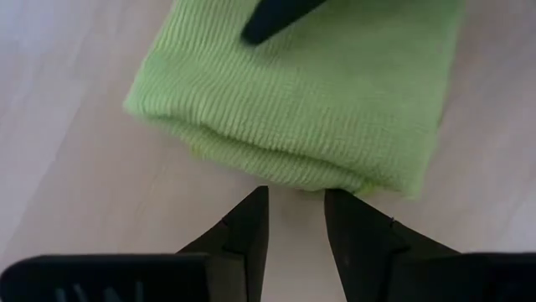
### In the wrist camera image, what side-to-side and up-down translation aligns the tool tip with the green towel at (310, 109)? No need to be exact.
right 5 mm; up 36 mm

### Find the distance between the green towel and the camera. No need to be exact.
approximately 101 mm

